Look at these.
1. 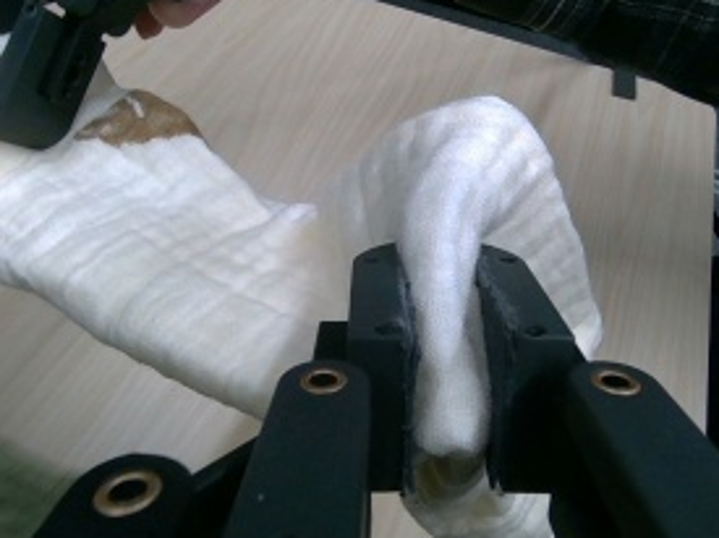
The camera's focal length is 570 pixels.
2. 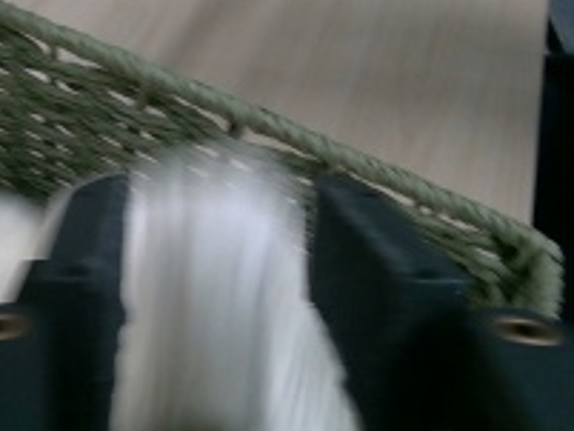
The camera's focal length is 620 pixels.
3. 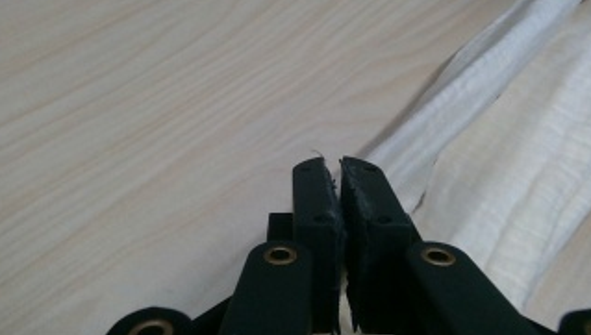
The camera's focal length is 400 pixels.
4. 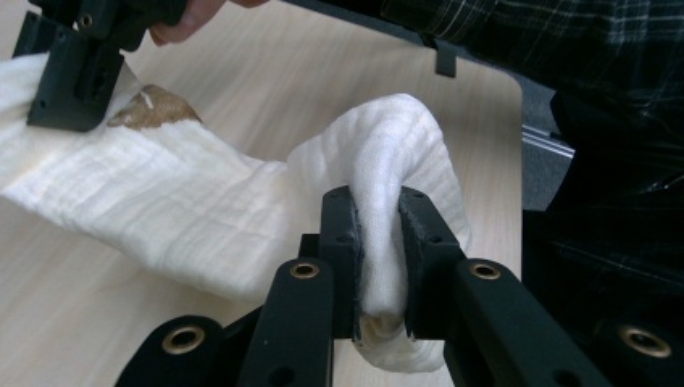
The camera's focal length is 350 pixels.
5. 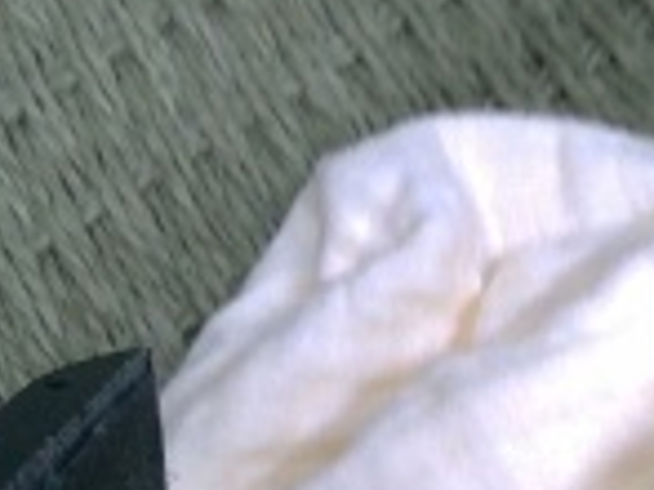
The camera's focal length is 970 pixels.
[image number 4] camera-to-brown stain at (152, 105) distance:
16.0 centimeters
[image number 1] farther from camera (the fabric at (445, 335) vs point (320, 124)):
point (320, 124)
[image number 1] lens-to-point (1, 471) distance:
29.1 centimeters
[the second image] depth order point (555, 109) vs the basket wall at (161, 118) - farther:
point (555, 109)
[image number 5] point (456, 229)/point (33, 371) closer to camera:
point (456, 229)
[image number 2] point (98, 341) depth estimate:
7.2 centimeters
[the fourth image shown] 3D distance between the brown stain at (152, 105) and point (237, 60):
18.6 centimeters
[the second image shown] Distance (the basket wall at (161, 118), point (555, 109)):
41.9 centimeters
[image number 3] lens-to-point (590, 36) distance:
25.1 centimeters
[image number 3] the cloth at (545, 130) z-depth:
20.7 centimeters
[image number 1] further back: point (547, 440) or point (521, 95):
point (521, 95)
